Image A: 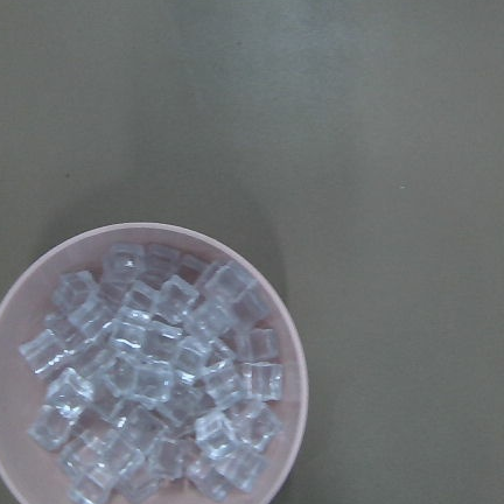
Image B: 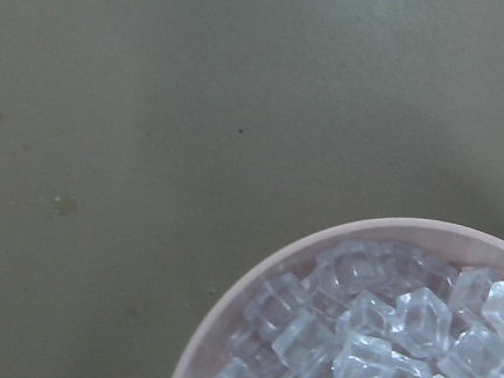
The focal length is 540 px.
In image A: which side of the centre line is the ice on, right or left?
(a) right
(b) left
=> (b)
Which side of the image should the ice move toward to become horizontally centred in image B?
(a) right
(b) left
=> (b)
